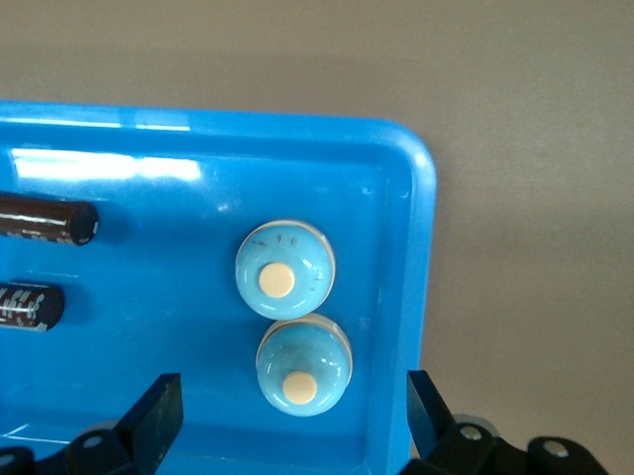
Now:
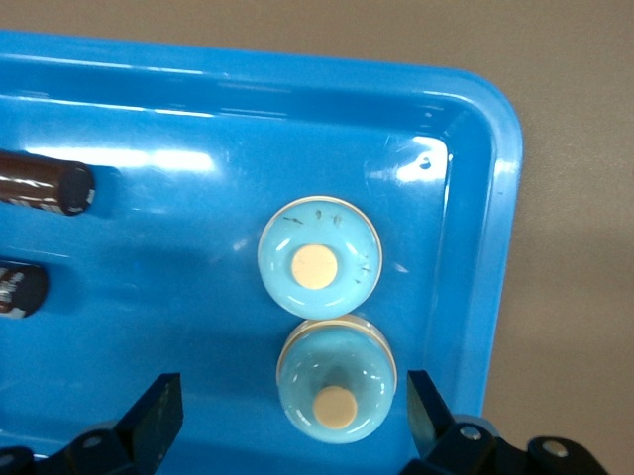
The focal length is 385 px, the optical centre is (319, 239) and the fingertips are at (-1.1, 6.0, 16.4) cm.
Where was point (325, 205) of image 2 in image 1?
[285, 229]
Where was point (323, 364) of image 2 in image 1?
[290, 354]
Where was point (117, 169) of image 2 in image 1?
[116, 204]
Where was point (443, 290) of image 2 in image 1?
[385, 287]
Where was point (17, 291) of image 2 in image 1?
[40, 309]
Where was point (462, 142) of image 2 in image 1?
[391, 172]
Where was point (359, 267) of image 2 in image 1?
[313, 278]
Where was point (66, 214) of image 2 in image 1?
[77, 244]
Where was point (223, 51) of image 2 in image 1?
[199, 112]
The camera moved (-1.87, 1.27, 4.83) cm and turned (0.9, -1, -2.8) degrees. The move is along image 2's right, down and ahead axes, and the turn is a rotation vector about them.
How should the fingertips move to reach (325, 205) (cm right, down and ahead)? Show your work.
Same point in image 1: (285, 229)
Lens distortion: small
With the camera's turn undone = (285, 229) rotated by (-0.9, 1, 2.8) degrees = (292, 234)
Shift in x = 292 - 325 = -33 px
Pixels from centre = 292 - 319 = -27 px
Depth = (focal length * move right - pixels from centre * move ahead) / shift = (385 * (-1.87) - (-27) * 4.83) / (-33) = (-719.95 - (-130.41)) / (-33) = -589.54 / (-33) = 17.9 cm
Right of the camera = (x - centre x) * depth / focal length = (325 - 319) * 17.9 / 385 = 0.3 cm
Down from the camera = (y - centre y) * depth / focal length = (205 - 239) * 17.9 / 385 = -1.6 cm
Offset = (right, down, depth) - fingertips = (0.3, -1.6, 17.9) - (-1.1, 6.0, 16.4) = (1.4, -7.6, 1.5) cm
Is that point where the fingertips would close? no
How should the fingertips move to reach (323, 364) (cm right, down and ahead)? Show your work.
Same point in image 1: (290, 354)
Lens distortion: small
With the camera's turn undone = (290, 354) rotated by (-0.9, 1, 2.8) degrees = (291, 359)
Shift in x = 291 - 323 = -32 px
Pixels from centre = 291 - 319 = -28 px
Depth = (focal length * move right - pixels from centre * move ahead) / shift = (385 * (-1.87) - (-28) * 4.83) / (-32) = (-719.95 - (-135.24)) / (-32) = -584.71 / (-32) = 18.3 cm
Right of the camera = (x - centre x) * depth / focal length = (323 - 319) * 18.3 / 385 = 0.2 cm
Down from the camera = (y - centre y) * depth / focal length = (364 - 239) * 18.3 / 385 = 5.9 cm
Offset = (right, down, depth) - fingertips = (0.2, 5.9, 18.3) - (-1.1, 6.0, 16.4) = (1.3, -0.1, 1.9) cm
Is that point where the fingertips would close? no
